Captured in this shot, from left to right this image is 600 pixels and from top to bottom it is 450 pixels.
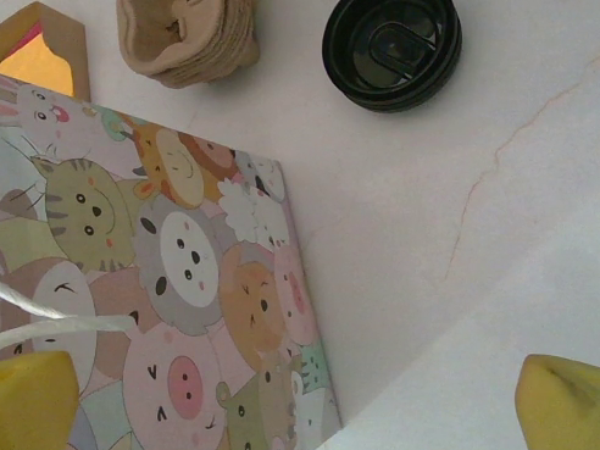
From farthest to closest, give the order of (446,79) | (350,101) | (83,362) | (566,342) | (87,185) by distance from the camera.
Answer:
(350,101) → (446,79) → (566,342) → (87,185) → (83,362)

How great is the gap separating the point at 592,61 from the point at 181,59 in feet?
0.887

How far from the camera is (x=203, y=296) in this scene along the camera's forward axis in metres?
0.244

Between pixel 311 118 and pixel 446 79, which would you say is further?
pixel 311 118

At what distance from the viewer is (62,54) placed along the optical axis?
489mm

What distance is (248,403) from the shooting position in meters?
0.250

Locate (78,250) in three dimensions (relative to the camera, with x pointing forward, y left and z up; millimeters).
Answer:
(193, 90, -10)

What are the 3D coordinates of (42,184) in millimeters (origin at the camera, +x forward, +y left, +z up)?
(189, 104, 16)

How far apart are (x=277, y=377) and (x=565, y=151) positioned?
21.9 cm

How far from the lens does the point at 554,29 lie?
29.8 cm

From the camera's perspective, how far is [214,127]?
0.423m

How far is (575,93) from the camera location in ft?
0.952

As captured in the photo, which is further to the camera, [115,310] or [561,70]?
[561,70]

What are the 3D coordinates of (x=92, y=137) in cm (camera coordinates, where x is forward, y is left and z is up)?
(22.1, 9.8, 4.1)

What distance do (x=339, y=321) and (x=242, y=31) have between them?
0.226 metres

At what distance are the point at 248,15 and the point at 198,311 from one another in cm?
23.6

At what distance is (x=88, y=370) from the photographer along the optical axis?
0.590ft

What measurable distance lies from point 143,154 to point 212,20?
13.8 centimetres

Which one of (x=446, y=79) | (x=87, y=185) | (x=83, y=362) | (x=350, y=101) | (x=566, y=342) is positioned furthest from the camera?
(x=350, y=101)

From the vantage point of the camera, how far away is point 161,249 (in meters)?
0.232

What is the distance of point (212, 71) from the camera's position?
0.367m

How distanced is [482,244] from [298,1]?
24.6 cm

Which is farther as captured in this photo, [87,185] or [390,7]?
[390,7]
